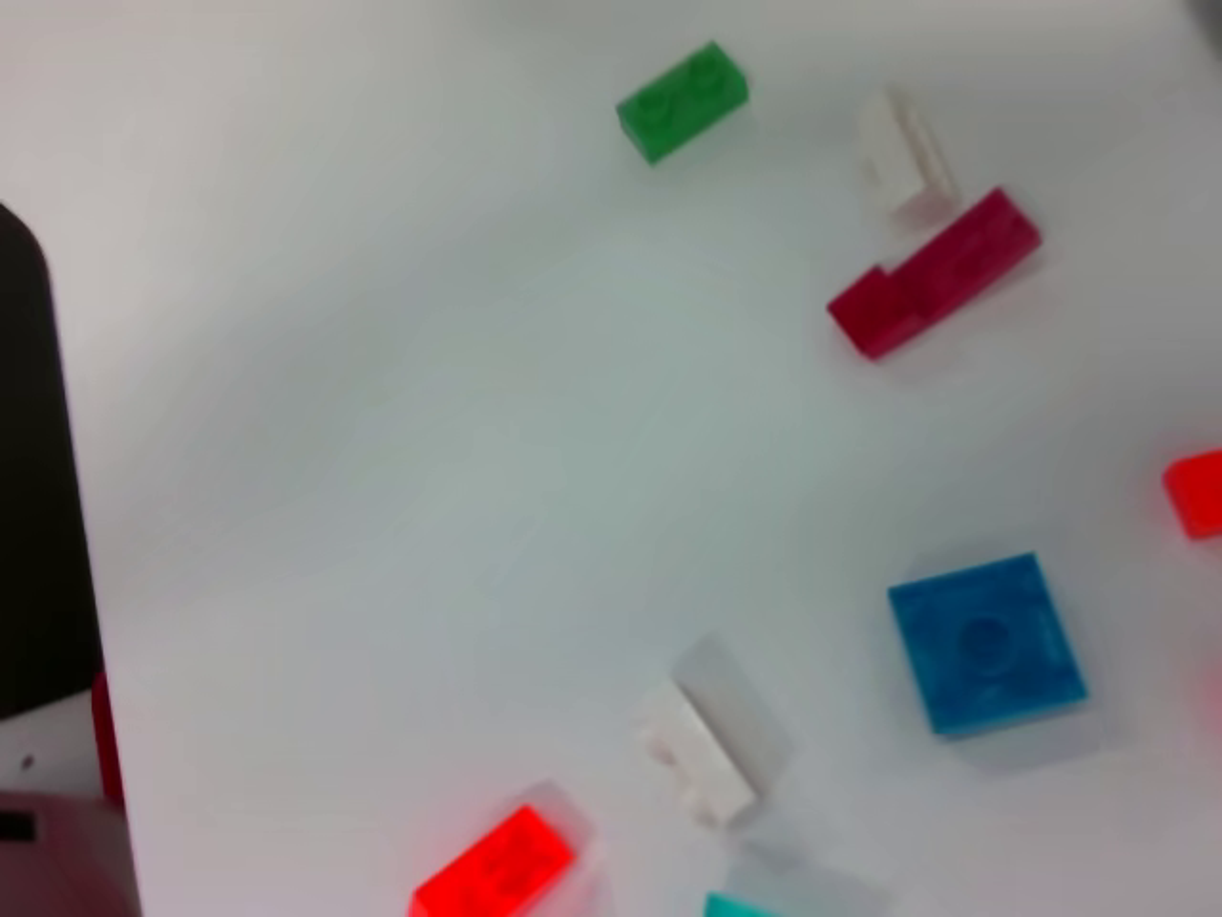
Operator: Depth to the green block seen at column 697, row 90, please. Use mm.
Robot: 305
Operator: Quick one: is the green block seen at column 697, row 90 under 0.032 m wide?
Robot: Yes.
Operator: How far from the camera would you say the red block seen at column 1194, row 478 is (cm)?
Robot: 24.7
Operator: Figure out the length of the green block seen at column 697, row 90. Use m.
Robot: 0.034
